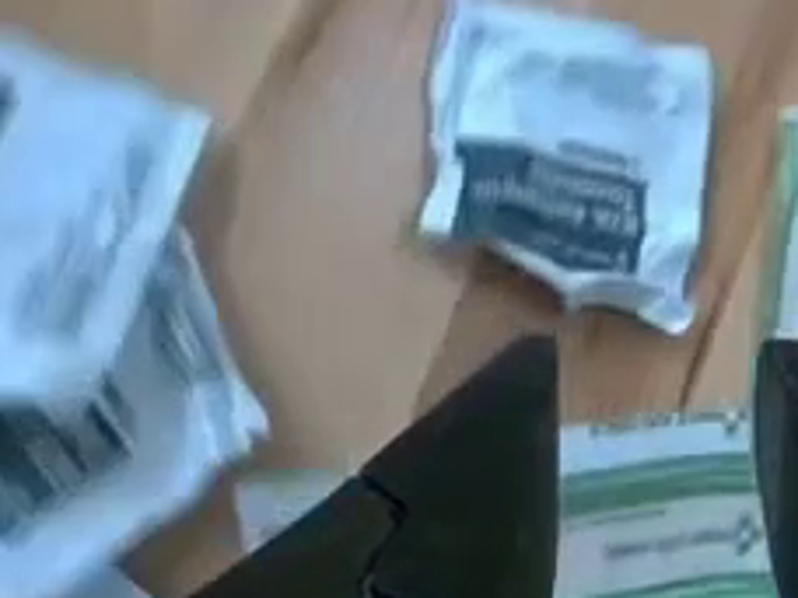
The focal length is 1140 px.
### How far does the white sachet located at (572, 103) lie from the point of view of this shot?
about 19.4 centimetres

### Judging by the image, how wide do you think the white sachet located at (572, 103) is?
about 4.9 centimetres

